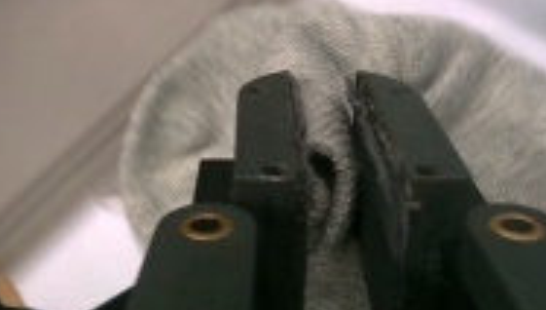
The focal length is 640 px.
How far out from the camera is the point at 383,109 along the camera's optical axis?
3.39 inches

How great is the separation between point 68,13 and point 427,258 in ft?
0.484

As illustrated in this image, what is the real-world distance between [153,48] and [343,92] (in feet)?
0.275

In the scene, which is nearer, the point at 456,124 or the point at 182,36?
the point at 456,124

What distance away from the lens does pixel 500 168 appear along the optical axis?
10.8 centimetres

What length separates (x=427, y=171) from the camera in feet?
0.245

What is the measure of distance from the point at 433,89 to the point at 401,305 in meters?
0.051

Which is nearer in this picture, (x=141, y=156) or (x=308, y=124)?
(x=308, y=124)

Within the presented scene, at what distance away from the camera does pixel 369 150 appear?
8.6cm

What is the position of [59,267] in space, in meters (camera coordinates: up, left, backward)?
(-0.025, 0.049, -0.147)

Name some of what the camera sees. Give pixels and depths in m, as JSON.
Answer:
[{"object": "sock", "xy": [527, 159], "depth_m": 0.108}]

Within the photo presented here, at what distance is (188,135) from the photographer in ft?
0.425

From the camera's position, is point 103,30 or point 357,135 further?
point 103,30

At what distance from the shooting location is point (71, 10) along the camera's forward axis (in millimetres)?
186

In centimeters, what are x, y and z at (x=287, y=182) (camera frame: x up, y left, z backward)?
(-0.3, -0.2, -7.5)

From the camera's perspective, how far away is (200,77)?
0.130 meters

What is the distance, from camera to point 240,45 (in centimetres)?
12.4

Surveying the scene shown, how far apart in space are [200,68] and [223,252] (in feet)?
0.231
